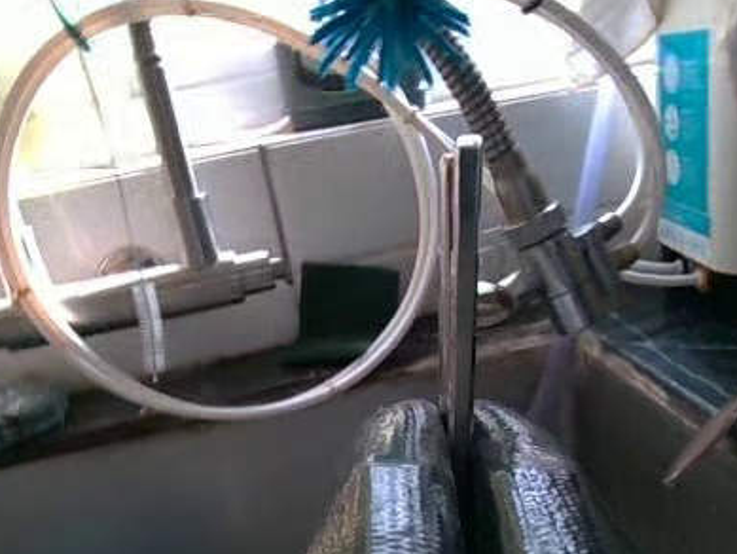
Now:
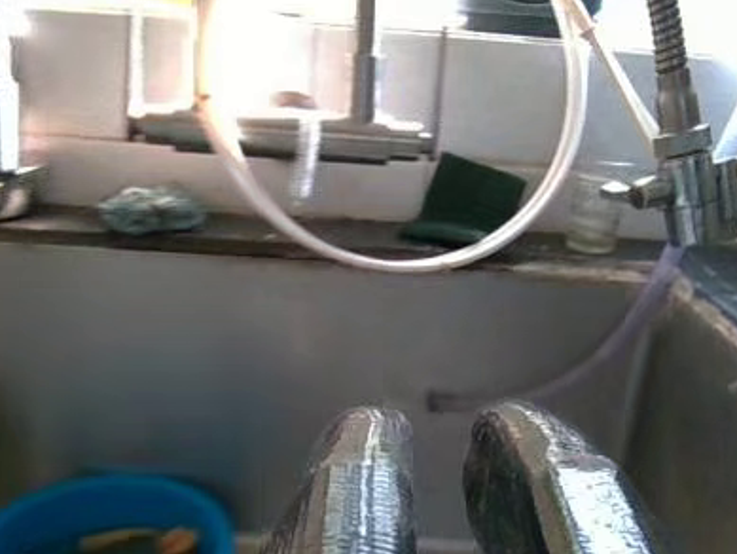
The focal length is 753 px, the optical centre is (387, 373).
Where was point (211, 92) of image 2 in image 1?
[27, 284]
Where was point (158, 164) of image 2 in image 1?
[2, 362]
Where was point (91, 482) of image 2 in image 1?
out of view
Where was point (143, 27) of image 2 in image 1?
out of view
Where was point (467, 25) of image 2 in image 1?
[287, 126]
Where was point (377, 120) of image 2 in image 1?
[220, 258]
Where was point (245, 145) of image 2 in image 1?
[82, 327]
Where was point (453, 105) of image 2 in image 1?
[296, 215]
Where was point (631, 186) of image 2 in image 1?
[496, 287]
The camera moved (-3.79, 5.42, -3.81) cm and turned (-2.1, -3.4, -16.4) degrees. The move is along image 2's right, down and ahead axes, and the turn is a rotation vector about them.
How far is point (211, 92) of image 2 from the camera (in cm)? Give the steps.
Match in image 1: (27, 284)
Lens distortion: small
With the camera's turn undone = (27, 284) rotated by (2.1, 3.4, 16.4) degrees = (120, 169)
Shift in x = 120 - 211 = -91 px
Pixels from centre = 120 - 387 = -267 px
Depth = (focal length · move right - pixels from centre · move ahead) / shift = (753 · (-3.79) - (-267) · (-3.81)) / (-91) = (-2853.87 - 1017.27) / (-91) = -3871.14 / (-91) = 42.5 cm
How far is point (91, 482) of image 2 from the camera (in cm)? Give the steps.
Match in image 1: out of view, so can't triangulate
Estimated depth ≈ 50.8 cm
